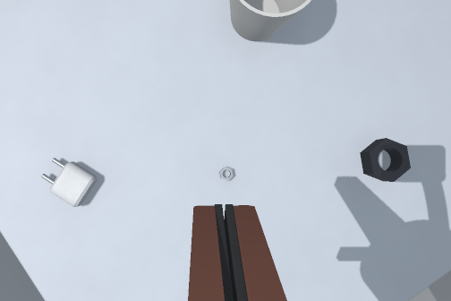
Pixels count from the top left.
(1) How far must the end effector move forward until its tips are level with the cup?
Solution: roughly 24.1 centimeters
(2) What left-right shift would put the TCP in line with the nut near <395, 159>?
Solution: 20.1 centimeters to the right
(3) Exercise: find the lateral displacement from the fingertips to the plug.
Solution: 12.7 centimeters to the left
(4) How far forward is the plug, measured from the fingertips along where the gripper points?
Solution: roughly 19.7 centimeters
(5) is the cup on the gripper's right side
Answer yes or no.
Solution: yes
